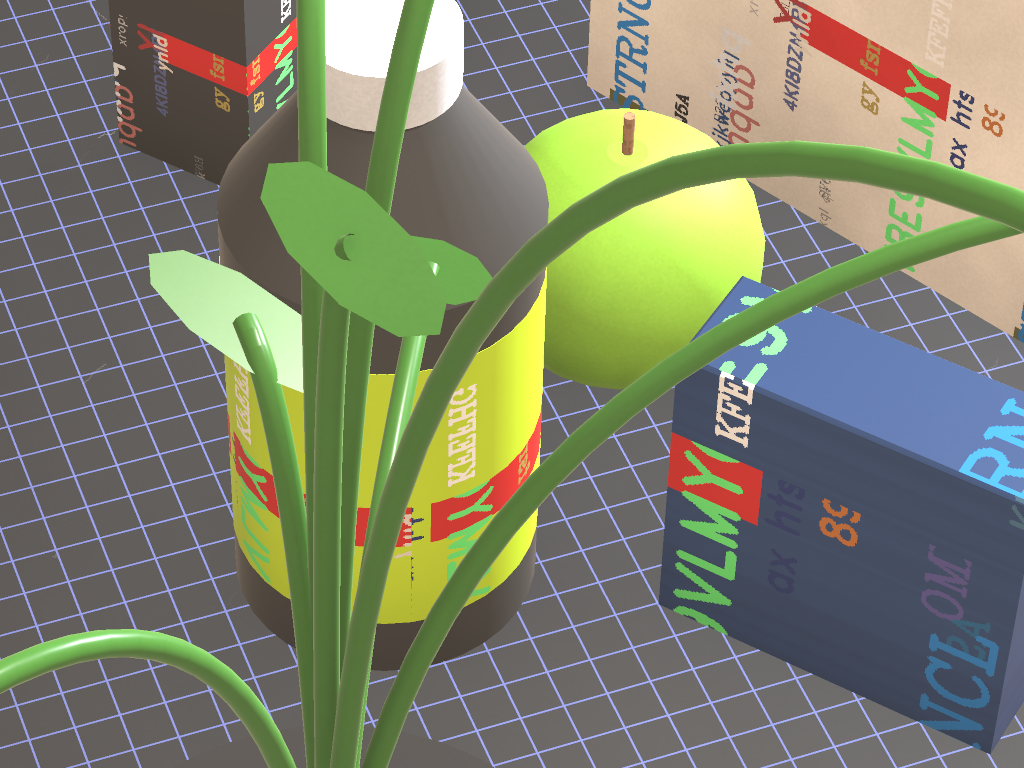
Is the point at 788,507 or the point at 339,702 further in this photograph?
the point at 788,507

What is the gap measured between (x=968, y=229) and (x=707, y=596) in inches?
9.78

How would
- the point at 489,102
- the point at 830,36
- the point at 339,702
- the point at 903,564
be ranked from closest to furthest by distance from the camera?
1. the point at 339,702
2. the point at 903,564
3. the point at 830,36
4. the point at 489,102

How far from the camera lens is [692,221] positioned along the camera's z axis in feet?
2.473

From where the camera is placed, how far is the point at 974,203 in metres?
0.373

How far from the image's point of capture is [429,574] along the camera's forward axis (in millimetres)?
714

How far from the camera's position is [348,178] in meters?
0.655

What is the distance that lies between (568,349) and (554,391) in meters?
0.029

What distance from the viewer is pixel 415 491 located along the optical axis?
0.695 metres

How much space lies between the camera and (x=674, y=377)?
505 millimetres

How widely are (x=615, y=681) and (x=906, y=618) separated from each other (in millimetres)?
64

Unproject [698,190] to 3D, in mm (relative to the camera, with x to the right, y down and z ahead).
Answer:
(40, -41, 758)

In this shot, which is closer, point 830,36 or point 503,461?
point 503,461

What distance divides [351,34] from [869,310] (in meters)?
0.201

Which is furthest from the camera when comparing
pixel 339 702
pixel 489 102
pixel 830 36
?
pixel 489 102

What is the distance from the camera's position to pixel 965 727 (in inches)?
28.31

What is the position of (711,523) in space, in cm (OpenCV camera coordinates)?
(4.0, 2.8, 72.0)

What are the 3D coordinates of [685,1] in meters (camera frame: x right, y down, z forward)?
(0.040, -0.087, 0.817)

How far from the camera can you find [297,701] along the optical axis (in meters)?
0.727

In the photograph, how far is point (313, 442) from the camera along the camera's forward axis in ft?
1.696

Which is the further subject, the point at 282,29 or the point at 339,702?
the point at 282,29

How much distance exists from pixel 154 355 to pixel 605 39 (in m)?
0.136

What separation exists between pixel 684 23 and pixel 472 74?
6.5cm
